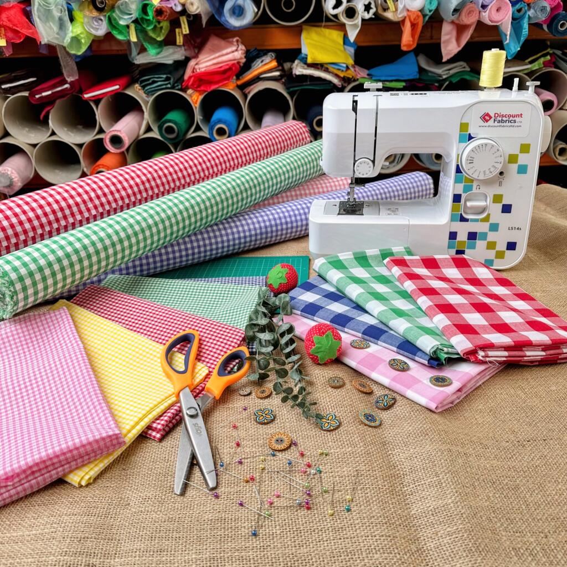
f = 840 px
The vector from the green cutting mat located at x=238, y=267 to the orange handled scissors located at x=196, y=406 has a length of 41 cm.
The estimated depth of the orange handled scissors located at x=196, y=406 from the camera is 94 cm.
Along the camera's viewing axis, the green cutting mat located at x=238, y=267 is 131 cm out.
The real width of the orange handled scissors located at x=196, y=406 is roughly 8 cm.
